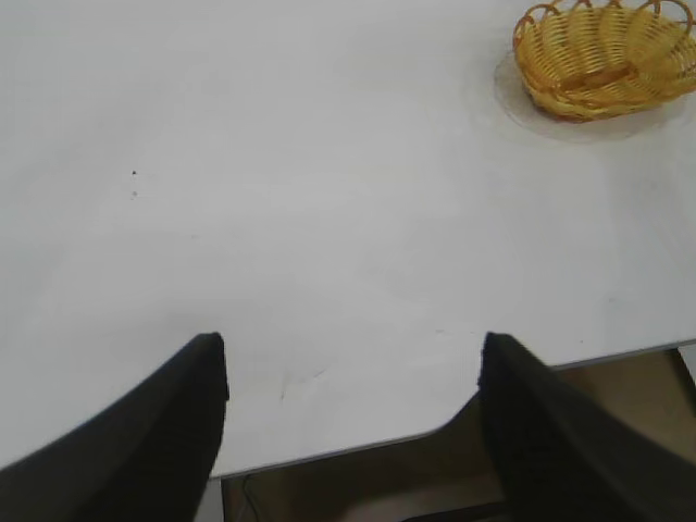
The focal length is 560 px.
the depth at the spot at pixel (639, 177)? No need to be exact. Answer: 44 centimetres
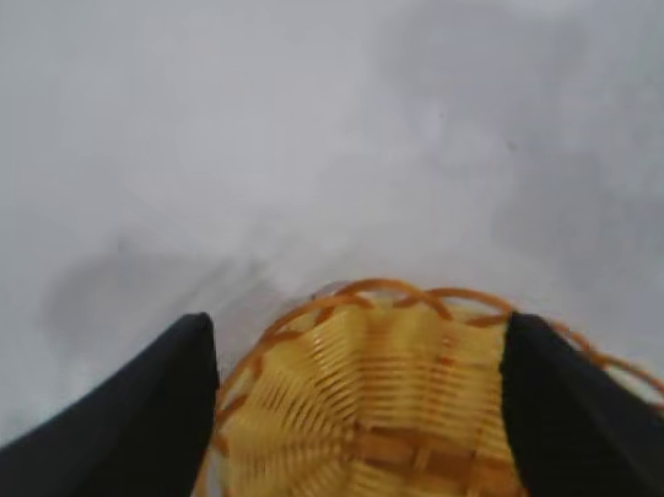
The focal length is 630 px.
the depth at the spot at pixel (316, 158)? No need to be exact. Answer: 26 centimetres
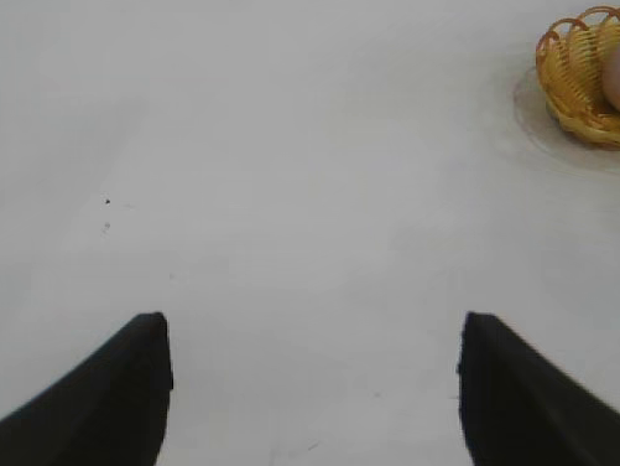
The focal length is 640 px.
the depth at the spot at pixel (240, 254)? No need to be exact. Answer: 41 centimetres
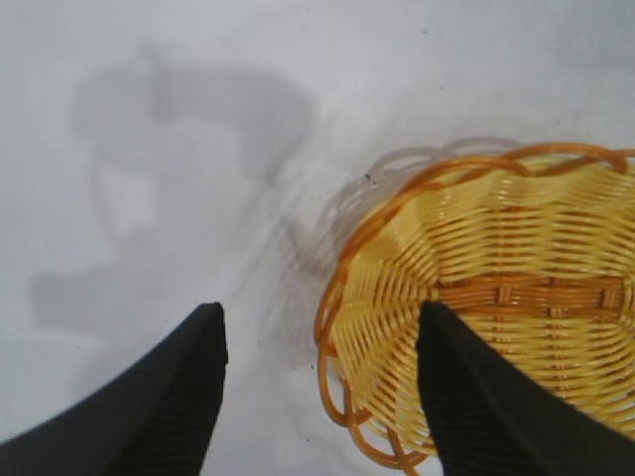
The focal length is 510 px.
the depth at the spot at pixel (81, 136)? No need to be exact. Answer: 19 centimetres
